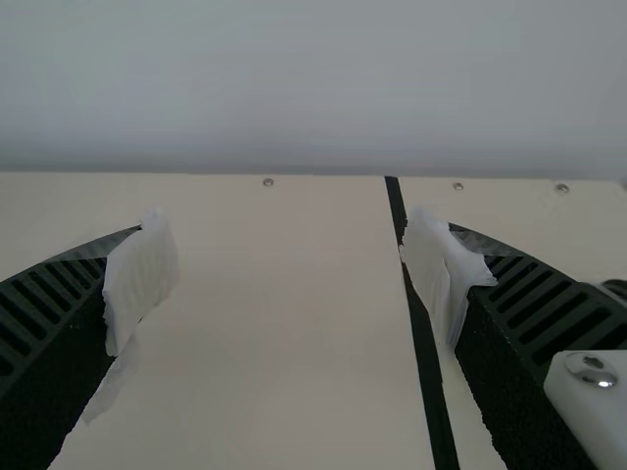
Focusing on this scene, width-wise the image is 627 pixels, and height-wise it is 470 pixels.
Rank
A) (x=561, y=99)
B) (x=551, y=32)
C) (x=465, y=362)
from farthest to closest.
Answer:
(x=561, y=99) → (x=551, y=32) → (x=465, y=362)

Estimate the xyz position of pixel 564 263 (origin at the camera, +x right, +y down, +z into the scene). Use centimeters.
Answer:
(27.6, 3.2, 42.0)

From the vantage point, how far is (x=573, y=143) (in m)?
0.53

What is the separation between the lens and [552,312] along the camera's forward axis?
0.237 feet

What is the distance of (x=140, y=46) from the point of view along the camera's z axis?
1.544ft

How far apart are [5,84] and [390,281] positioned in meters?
0.56

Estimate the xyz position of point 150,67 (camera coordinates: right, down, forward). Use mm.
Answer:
(-210, -215, 488)

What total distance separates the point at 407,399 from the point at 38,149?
614 mm

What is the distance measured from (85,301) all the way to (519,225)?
485 millimetres

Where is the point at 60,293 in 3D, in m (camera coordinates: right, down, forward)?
(-0.052, 0.012, 0.078)

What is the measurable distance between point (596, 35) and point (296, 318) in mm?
467

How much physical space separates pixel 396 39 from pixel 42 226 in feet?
1.58

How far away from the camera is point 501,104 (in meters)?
0.50

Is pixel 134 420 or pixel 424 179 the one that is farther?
pixel 424 179

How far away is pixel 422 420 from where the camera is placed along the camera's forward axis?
305mm

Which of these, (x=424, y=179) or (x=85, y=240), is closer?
(x=85, y=240)

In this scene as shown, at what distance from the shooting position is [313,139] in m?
0.55

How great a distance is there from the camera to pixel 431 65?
47.2 centimetres

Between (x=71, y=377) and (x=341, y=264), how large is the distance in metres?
0.35

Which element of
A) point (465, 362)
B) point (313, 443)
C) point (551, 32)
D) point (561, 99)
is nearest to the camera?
point (465, 362)

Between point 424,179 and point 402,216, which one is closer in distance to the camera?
point 402,216

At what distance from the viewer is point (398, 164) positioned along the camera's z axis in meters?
0.57

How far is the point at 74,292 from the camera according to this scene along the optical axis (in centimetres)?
8.1
